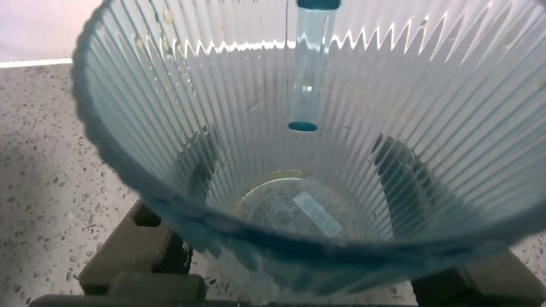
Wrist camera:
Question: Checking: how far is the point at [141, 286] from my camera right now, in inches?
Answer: Looks like 2.4 in.

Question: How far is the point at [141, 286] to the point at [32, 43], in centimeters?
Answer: About 22.5 cm, straight-line.

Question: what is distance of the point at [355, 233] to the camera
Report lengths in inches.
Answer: The depth is 5.6 in.

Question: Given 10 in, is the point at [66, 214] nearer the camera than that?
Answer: Yep

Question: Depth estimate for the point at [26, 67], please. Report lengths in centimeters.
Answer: It's 20.7 cm away.

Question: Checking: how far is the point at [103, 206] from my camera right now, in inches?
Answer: That's 6.0 in.

